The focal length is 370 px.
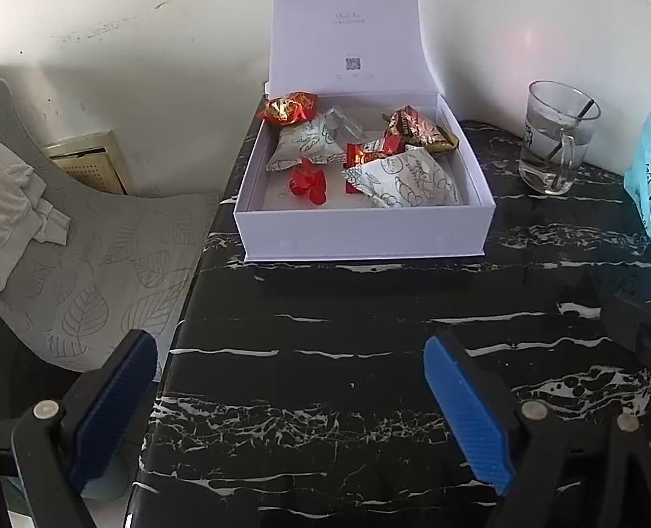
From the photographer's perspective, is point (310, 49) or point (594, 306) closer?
point (594, 306)

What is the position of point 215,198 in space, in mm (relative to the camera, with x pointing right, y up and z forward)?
(-270, 159, 874)

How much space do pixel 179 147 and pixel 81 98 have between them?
0.301 m

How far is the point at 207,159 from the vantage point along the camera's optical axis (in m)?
0.846

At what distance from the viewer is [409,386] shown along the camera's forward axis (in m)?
0.257

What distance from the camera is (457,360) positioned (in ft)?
0.321

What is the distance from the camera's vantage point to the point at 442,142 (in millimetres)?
382

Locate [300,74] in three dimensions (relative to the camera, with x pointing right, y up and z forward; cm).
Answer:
(-2.9, 24.6, 43.8)

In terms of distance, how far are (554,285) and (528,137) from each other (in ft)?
0.544

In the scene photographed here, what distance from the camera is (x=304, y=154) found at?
1.306ft

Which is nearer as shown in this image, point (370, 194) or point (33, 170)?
point (370, 194)

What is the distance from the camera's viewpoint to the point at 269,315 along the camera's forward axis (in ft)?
1.005

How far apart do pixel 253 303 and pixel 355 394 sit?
119mm

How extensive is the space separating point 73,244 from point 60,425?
0.848 m

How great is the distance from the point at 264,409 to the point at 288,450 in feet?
0.118

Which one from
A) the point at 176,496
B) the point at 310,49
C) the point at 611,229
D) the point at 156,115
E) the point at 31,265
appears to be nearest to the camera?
the point at 176,496

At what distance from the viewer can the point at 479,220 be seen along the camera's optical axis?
0.299 metres

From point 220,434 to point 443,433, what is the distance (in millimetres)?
157

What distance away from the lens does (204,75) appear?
0.679 m

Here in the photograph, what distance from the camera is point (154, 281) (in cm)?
70.4

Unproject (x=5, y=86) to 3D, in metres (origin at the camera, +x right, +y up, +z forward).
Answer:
(-0.774, 0.414, 0.565)

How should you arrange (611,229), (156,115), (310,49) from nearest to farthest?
(611,229), (310,49), (156,115)

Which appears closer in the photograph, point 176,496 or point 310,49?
point 176,496
